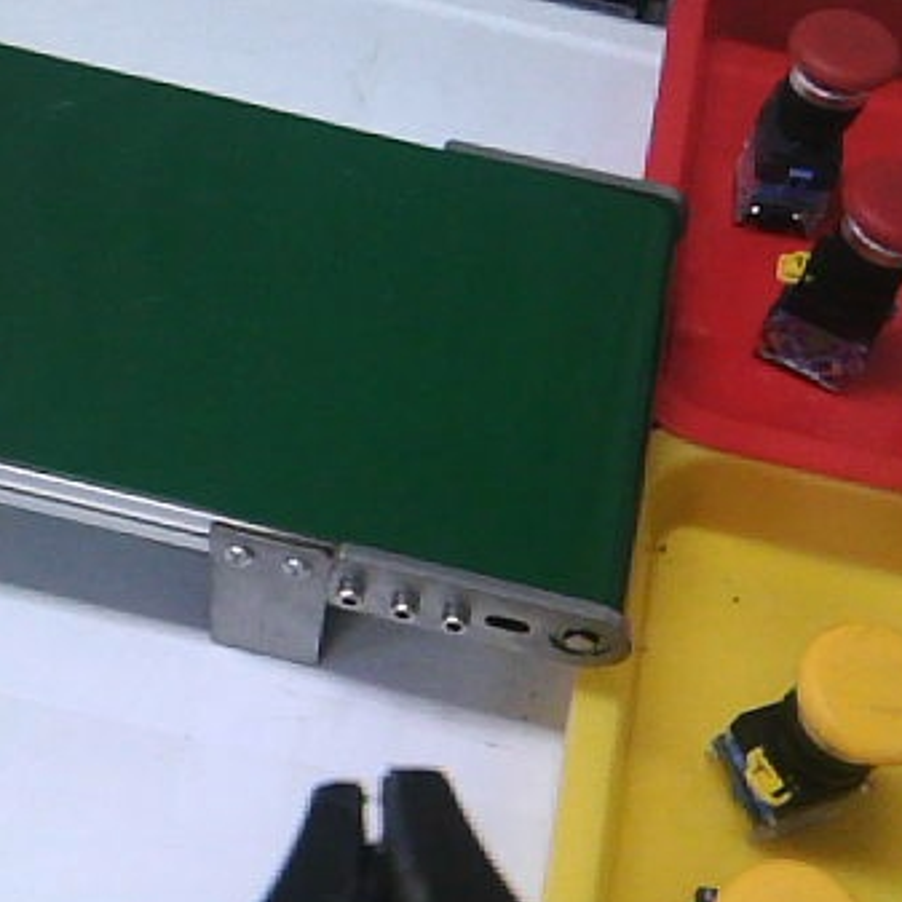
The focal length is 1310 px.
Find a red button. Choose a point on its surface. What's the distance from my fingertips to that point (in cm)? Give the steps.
Where the fingertips would meet: pixel (402, 882), depth ≈ 11.7 cm
Red button: pixel (839, 44), depth ≈ 45.0 cm
Forward = object depth − fingertip depth = 45.0 − 11.7 = 33.3 cm
Right of the fingertips ≈ 15.6 cm
Down from the fingertips ≈ -19.3 cm
Distance = √(forward² + right² + down²) = √(33.3² + 15.6² + (-19.3)²) = 41.5 cm
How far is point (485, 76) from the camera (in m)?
0.541
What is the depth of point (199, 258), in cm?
38.6
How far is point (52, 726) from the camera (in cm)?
38.1
